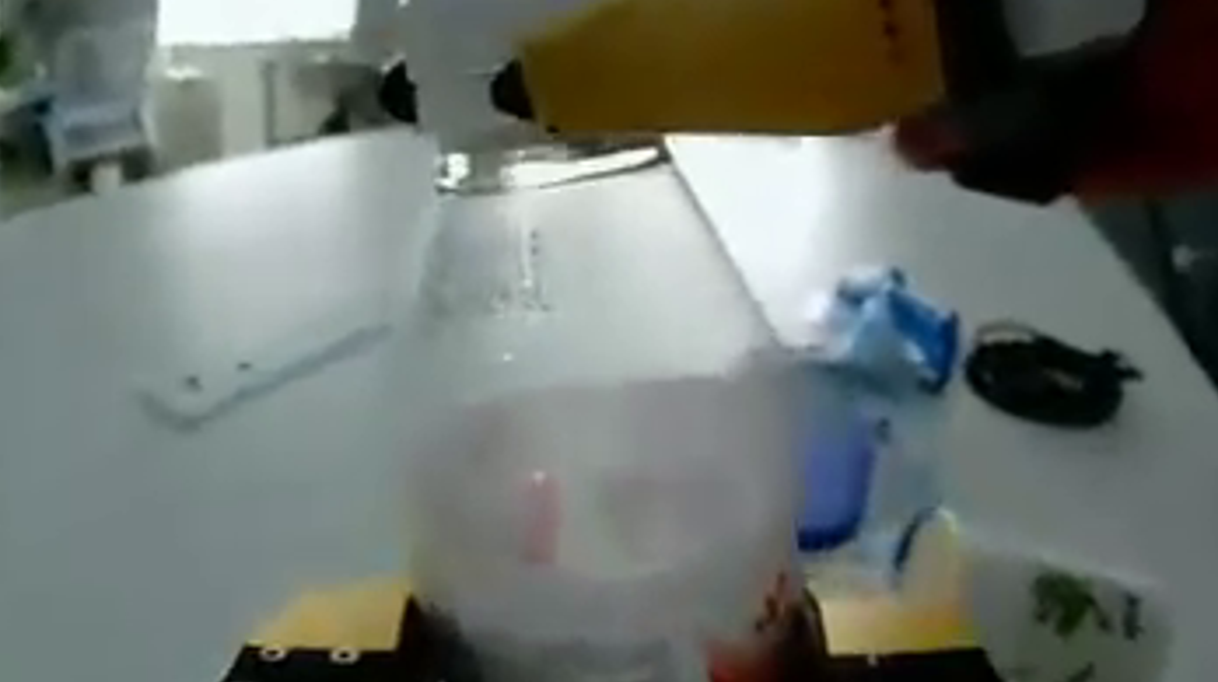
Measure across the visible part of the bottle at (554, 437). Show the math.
True size ≈ 4.8 cm
Edges: (409, 451), (796, 416)
Size in the image = √((796 − 409)² + (451 − 416)²) = 389 px
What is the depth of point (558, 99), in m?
0.068
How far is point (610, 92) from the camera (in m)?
0.069
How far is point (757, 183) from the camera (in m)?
0.968
